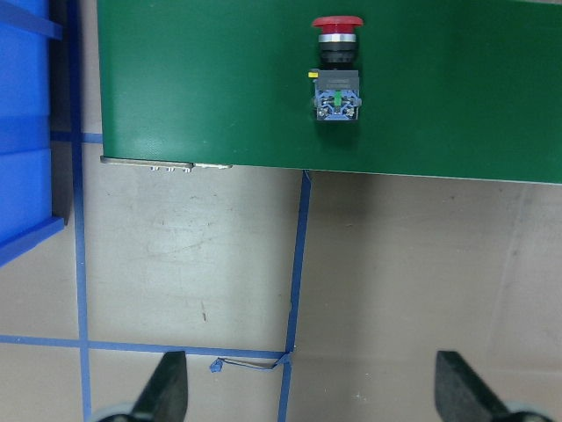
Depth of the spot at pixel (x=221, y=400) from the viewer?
~19.6 inches
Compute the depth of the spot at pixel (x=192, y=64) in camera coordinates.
~13.3 inches
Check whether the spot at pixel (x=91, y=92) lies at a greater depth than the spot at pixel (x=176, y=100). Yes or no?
yes
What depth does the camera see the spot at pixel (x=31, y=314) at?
~18.2 inches
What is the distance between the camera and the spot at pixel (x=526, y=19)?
~13.3 inches
